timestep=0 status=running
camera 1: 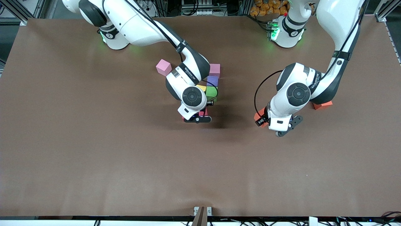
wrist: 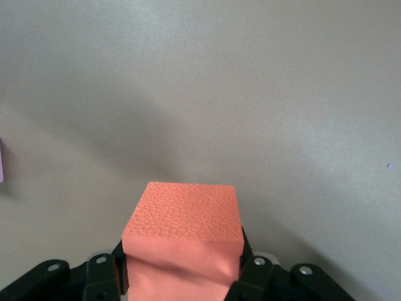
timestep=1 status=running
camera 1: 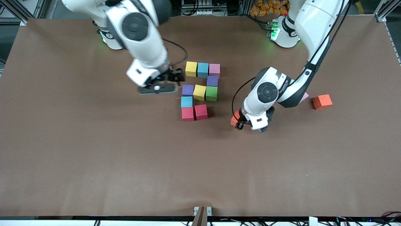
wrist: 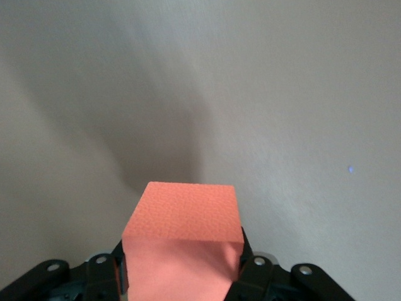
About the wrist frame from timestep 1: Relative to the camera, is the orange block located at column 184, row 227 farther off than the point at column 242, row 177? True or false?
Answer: false
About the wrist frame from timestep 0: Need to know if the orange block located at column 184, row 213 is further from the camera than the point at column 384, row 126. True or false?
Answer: false
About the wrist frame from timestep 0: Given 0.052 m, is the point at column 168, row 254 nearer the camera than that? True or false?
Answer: false
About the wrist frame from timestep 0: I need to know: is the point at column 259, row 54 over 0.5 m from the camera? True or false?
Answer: false
